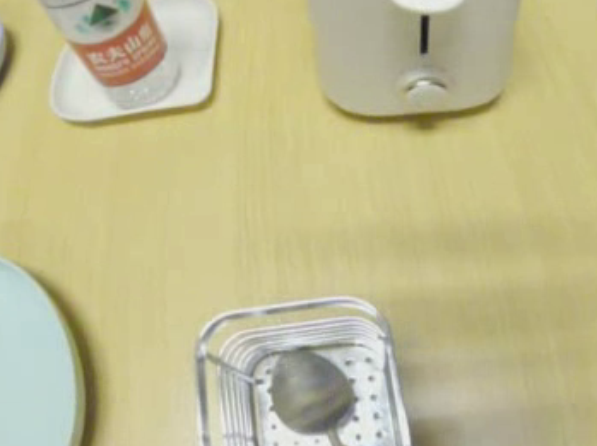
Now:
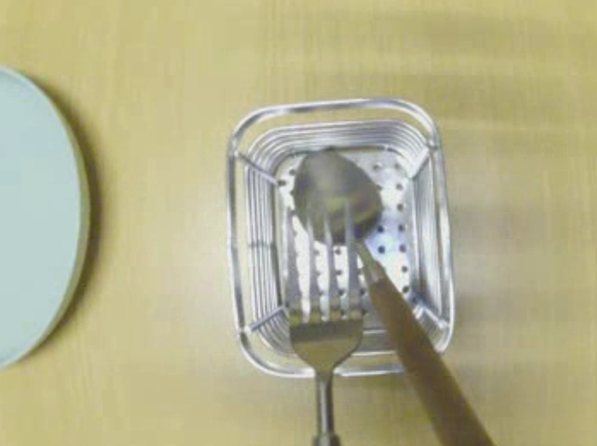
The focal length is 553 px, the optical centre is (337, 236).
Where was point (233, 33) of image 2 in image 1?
[210, 237]
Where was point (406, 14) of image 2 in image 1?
[367, 211]
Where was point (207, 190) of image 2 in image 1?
[188, 385]
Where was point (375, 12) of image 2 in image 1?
[339, 212]
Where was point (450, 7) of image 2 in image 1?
[408, 200]
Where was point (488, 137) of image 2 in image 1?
[453, 322]
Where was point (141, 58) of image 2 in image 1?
[127, 260]
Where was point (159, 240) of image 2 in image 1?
[147, 430]
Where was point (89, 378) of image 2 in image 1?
out of view
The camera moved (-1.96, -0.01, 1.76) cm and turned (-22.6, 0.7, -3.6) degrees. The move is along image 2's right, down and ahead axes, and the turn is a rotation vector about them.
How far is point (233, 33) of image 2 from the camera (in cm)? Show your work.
Same point in image 1: (210, 237)
Lens distortion: too large to triangulate
Estimated depth ≈ 29.5 cm
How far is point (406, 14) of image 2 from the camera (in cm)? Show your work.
Same point in image 1: (367, 211)
Lens distortion: too large to triangulate
Estimated depth ≈ 29.1 cm
